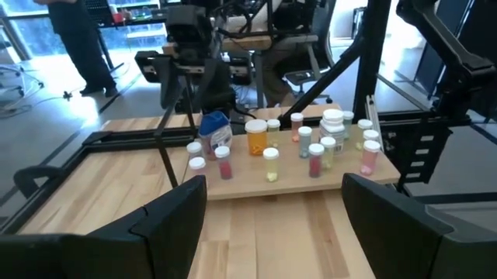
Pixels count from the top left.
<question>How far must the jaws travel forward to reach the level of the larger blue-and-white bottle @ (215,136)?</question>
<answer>~37.3 cm</answer>
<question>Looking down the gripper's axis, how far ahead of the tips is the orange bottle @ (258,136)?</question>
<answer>~38.2 cm</answer>
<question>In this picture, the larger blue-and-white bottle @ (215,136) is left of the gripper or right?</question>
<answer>Left</answer>
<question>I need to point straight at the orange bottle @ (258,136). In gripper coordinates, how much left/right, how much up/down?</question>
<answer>Right: 0.3 cm / down: 10.6 cm</answer>
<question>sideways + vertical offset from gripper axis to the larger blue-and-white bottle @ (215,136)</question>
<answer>Left: 8.1 cm / down: 10.3 cm</answer>
